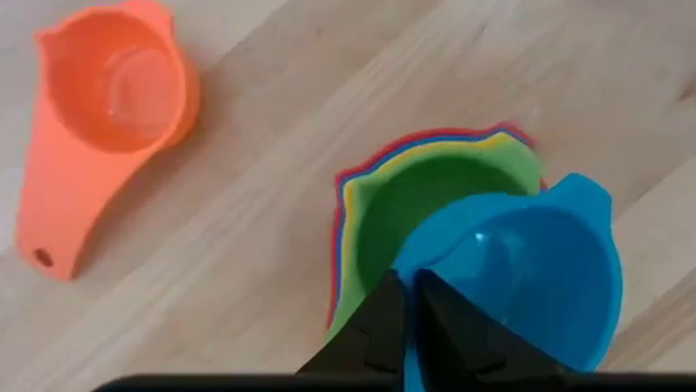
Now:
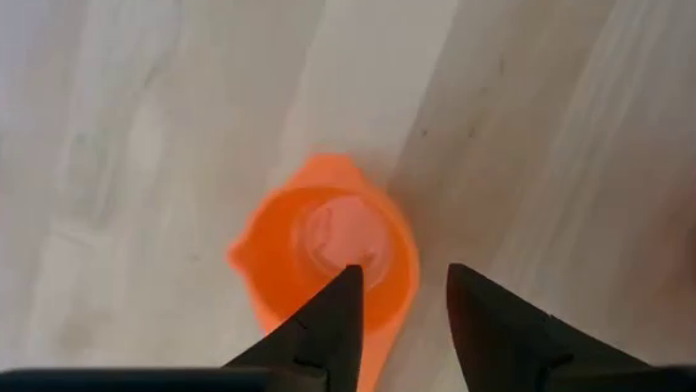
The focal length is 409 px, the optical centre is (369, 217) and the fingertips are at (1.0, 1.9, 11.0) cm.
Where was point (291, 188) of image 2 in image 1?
[117, 8]
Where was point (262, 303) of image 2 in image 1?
[51, 98]
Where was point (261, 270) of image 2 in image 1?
[62, 70]
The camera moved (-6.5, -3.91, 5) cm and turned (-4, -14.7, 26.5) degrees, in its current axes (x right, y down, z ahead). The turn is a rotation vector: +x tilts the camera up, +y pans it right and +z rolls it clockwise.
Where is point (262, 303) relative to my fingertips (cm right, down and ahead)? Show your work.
In image 1: (51, 98)
Lens distortion: small
Without the rotation = (51, 98) rotated by (4, 14.7, -26.5) degrees = (168, 200)
Parallax in y = 200 - 303 = -103 px
Pixels from centre = 200 - 217 = -17 px
Depth = (focal length * move down - pixels from centre * move ahead) / parallax = (409 * (-3.91) - (-17) * 5) / (-103) = (-1599.19 - (-85)) / (-103) = -1514.19 / (-103) = 14.7 cm
Right of the camera = (x - centre x) * depth / focal length = (262 - 369) * 14.7 / 409 = -3.8 cm
Down from the camera = (y - centre y) * depth / focal length = (303 - 217) * 14.7 / 409 = 3.1 cm
Offset = (right, down, depth) - fingertips = (-3.8, 3.1, 14.7) - (1.0, 1.9, 11.0) = (-4.8, 1.2, 3.7) cm
Between the fingers? no
